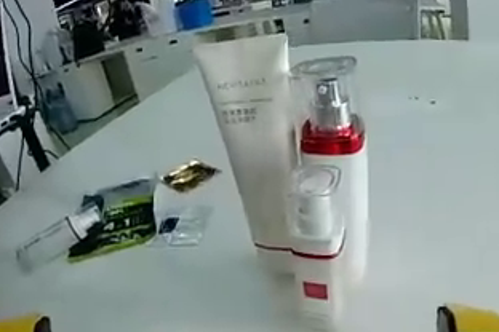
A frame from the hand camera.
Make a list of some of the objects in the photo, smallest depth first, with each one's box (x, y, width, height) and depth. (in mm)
- red and white bottle: [288, 164, 61, 166], 167 mm
- red and white bottle: [291, 56, 78, 228], 186 mm
- white squeeze tube: [194, 34, 102, 239], 198 mm
- clear plastic bottle: [16, 204, 85, 67], 343 mm
- clear plastic wrapper: [152, 204, 61, 43], 357 mm
- green and black packet: [67, 177, 90, 85], 407 mm
- gold foil packet: [162, 160, 57, 33], 451 mm

